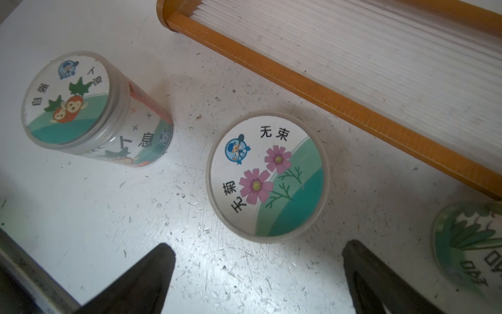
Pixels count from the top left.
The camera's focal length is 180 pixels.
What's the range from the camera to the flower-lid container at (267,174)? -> 11.7 centimeters
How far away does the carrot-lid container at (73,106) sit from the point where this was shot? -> 14.1 centimeters
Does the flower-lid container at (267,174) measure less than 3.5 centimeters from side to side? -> no
